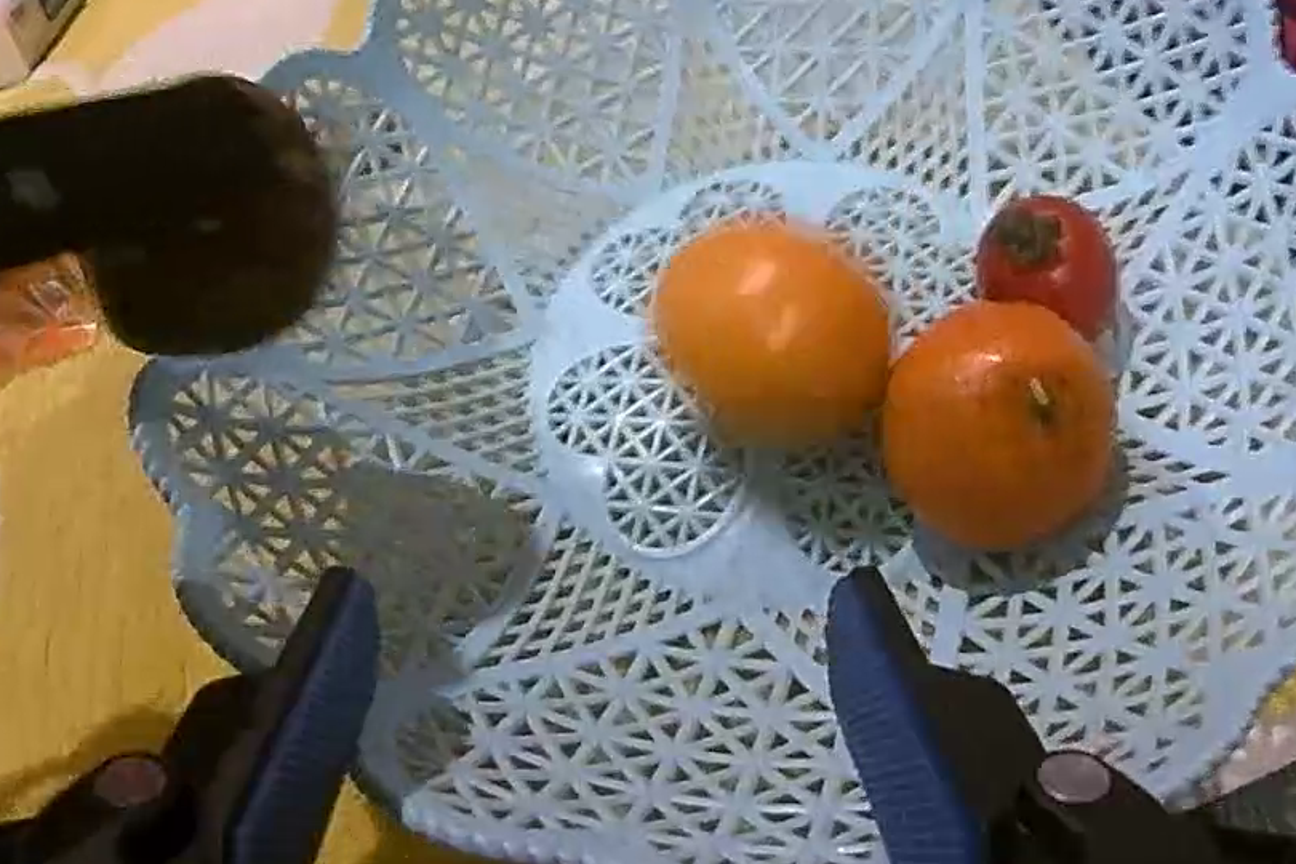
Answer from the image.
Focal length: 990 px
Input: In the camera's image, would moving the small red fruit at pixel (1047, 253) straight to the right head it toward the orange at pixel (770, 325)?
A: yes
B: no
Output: B
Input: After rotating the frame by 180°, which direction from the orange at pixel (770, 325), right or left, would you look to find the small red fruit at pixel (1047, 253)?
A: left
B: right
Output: A
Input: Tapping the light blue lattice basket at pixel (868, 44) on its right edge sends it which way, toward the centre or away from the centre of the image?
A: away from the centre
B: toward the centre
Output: B
